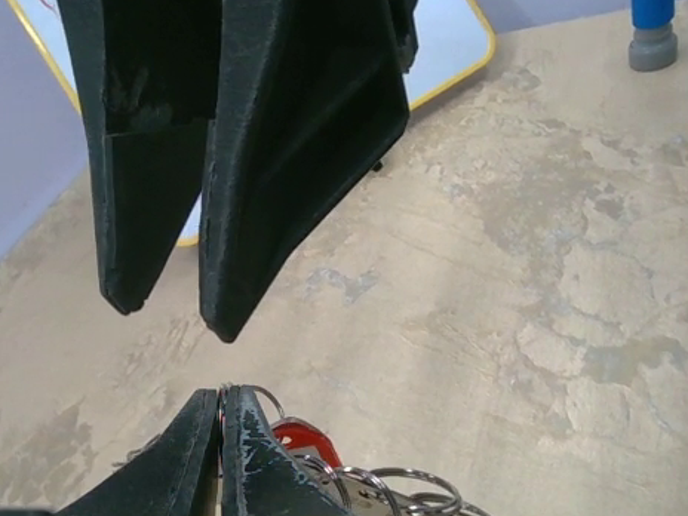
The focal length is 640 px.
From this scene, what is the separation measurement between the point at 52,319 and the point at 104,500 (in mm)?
529

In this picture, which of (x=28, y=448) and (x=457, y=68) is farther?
(x=457, y=68)

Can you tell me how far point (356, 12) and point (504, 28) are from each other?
0.59 m

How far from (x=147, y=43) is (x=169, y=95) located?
0.045 feet

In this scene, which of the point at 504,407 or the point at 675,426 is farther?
the point at 504,407

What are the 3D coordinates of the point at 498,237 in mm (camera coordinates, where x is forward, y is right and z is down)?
(445, 101, -12)

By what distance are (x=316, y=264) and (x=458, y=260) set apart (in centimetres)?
10.7

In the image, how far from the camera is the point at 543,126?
0.52 m

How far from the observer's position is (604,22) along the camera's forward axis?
0.61 meters

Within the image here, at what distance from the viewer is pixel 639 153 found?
465mm

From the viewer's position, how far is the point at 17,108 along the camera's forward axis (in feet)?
2.41

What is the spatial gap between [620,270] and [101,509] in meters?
0.37

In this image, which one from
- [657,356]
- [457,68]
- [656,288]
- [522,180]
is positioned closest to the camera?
[657,356]

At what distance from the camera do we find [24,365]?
51.1cm

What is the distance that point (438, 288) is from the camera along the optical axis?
1.400 ft

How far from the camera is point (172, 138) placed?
16.2 centimetres

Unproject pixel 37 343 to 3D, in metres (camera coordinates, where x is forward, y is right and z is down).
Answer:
(0.530, -0.271, 0.075)

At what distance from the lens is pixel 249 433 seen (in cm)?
10.7

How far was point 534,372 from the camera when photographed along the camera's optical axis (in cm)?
35.7

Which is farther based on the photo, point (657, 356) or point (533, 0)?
point (533, 0)

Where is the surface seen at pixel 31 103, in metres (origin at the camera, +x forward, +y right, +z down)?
(0.753, -0.386, -0.192)

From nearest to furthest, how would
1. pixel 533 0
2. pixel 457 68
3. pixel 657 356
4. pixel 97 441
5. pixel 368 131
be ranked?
pixel 368 131, pixel 657 356, pixel 97 441, pixel 457 68, pixel 533 0

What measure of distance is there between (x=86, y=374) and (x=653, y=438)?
381mm
